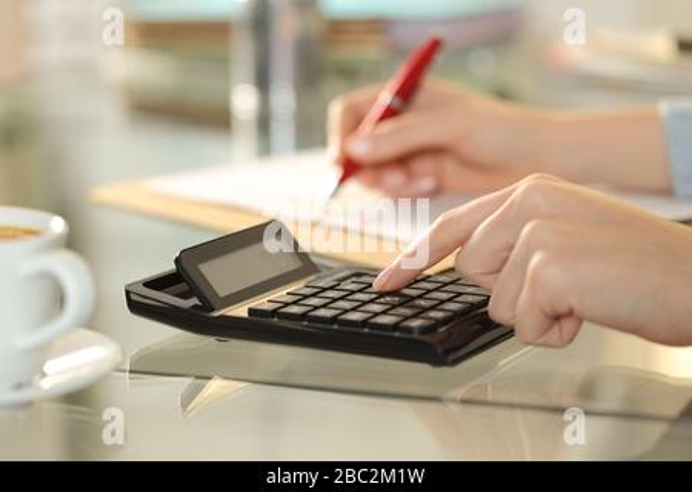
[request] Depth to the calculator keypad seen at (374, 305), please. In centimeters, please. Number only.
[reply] 90.5
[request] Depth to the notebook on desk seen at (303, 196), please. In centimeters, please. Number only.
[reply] 117.9
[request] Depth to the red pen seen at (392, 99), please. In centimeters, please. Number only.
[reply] 124.6
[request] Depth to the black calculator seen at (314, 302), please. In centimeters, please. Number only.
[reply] 91.2
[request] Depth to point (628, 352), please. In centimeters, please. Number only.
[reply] 91.4
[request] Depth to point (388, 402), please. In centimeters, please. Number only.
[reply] 85.2
